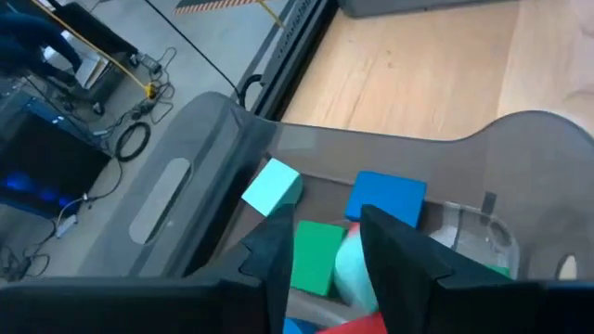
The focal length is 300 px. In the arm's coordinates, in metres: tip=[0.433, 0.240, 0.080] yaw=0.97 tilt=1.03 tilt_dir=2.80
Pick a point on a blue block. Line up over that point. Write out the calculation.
Blue block: at (387, 197)
Going straight down, the gripper lands at: (362, 266)
Gap right in the picture ≈ 0.019 m
Gap up in the picture ≈ 0.035 m
Picture right, in the arm's axes = (cos(yaw), sin(yaw)) = (cos(0.97), sin(0.97)) = (0.565, 0.825)
Picture up, in the arm's axes = (-sin(yaw), cos(yaw)) = (-0.825, 0.565)
Move = gap right * picture right + gap up * picture up = 0.019 * (0.565, 0.825) + 0.035 * (-0.825, 0.565) = (-0.018, 0.035) m
Goal = tip + move = (0.433, 0.240) + (-0.018, 0.035) = (0.415, 0.275) m
Length of the move = sqrt((-0.018)^2 + 0.035^2) = 0.039 m
Lined up to begin with (within 0.02 m)? 0.039 >= 0.02, so no
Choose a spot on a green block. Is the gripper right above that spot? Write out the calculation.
Green block: at (315, 257)
Going straight down, the gripper lands at: (362, 266)
Gap right in the picture ≈ -0.026 m
Gap up in the picture ≈ 0.009 m
Picture right, in the arm's axes = (cos(yaw), sin(yaw)) = (cos(0.97), sin(0.97)) = (0.565, 0.825)
Picture up, in the arm's axes = (-sin(yaw), cos(yaw)) = (-0.825, 0.565)
Move = gap right * picture right + gap up * picture up = -0.026 * (0.565, 0.825) + 0.009 * (-0.825, 0.565) = (-0.022, -0.016) m
Goal = tip + move = (0.433, 0.240) + (-0.022, -0.016) = (0.411, 0.224) m
Length of the move = sqrt((-0.022)^2 + (-0.016)^2) = 0.027 m
Lined up (within 0.02 m)? 0.027 >= 0.02, so no
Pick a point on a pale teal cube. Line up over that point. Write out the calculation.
Pale teal cube: at (271, 186)
Going straight down, the gripper lands at: (362, 266)
Gap right in the picture ≈ -0.055 m
Gap up in the picture ≈ 0.062 m
Picture right, in the arm's axes = (cos(yaw), sin(yaw)) = (cos(0.97), sin(0.97)) = (0.565, 0.825)
Picture up, in the arm's axes = (-sin(yaw), cos(yaw)) = (-0.825, 0.565)
Move = gap right * picture right + gap up * picture up = -0.055 * (0.565, 0.825) + 0.062 * (-0.825, 0.565) = (-0.082, -0.010) m
Goal = tip + move = (0.433, 0.240) + (-0.082, -0.010) = (0.351, 0.230) m
Length of the move = sqrt((-0.082)^2 + (-0.010)^2) = 0.083 m
Lined up to begin with (within 0.02 m)? 0.083 >= 0.02, so no
